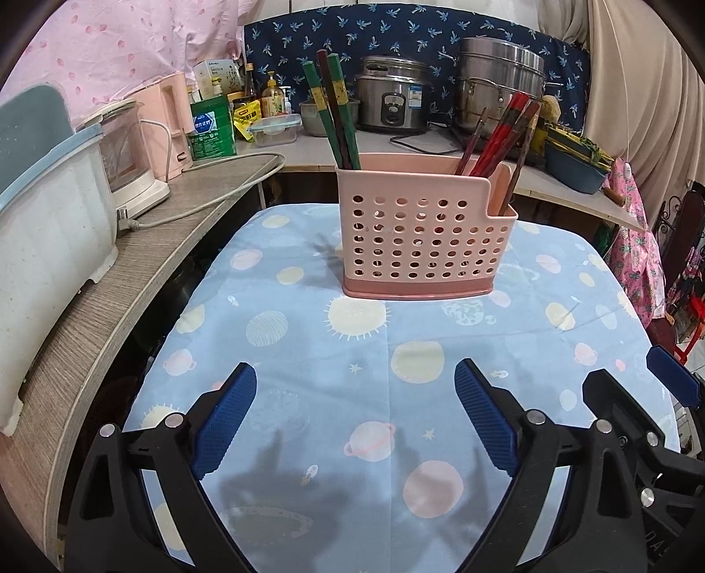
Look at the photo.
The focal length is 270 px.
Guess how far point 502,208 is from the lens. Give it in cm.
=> 26.2 centimeters.
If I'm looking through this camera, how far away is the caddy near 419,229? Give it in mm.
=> 247 millimeters.
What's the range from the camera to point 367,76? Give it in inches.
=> 25.2 inches.
